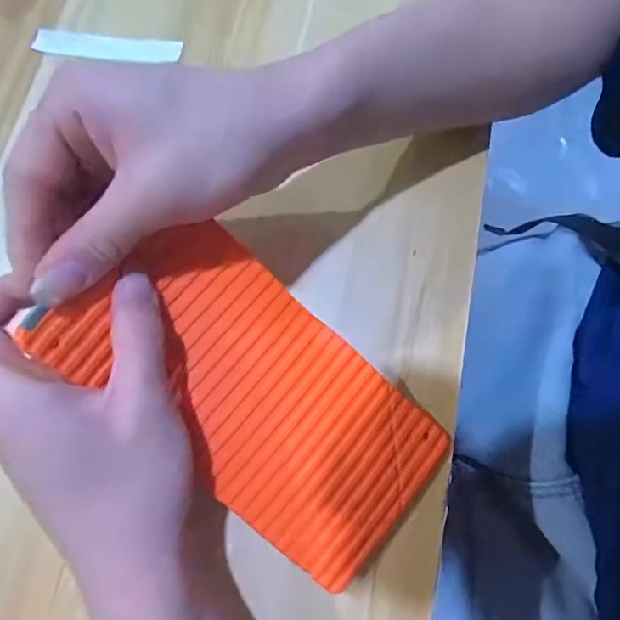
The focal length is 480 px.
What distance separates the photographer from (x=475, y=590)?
0.316 metres

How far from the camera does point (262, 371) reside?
23.7cm

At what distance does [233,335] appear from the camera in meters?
0.236

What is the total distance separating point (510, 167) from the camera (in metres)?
0.620

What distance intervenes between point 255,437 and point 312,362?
0.153ft

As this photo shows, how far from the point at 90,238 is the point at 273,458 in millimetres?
130

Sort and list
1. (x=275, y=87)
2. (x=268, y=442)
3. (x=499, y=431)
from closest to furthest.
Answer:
(x=275, y=87) → (x=268, y=442) → (x=499, y=431)

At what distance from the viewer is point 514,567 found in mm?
318

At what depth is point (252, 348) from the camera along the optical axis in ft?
0.779

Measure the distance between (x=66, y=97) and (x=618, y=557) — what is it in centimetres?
36.4

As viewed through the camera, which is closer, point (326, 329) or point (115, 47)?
point (326, 329)

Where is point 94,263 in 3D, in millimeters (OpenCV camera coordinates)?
(-87, -19, 192)

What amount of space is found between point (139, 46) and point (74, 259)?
0.708 feet

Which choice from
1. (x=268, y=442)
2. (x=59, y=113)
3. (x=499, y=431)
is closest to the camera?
(x=59, y=113)

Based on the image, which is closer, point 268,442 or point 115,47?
point 268,442

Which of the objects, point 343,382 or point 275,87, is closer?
point 275,87

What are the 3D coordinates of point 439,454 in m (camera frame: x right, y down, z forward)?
(0.068, 0.076, 0.252)

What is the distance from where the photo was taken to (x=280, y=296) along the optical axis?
0.799ft

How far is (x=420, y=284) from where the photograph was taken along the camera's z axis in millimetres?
284

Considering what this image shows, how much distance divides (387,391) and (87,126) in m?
0.182

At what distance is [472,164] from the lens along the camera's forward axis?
30.1cm

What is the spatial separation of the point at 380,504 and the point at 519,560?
0.480 feet

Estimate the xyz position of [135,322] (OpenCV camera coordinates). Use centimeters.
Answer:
(-7.4, 0.5, 20.2)
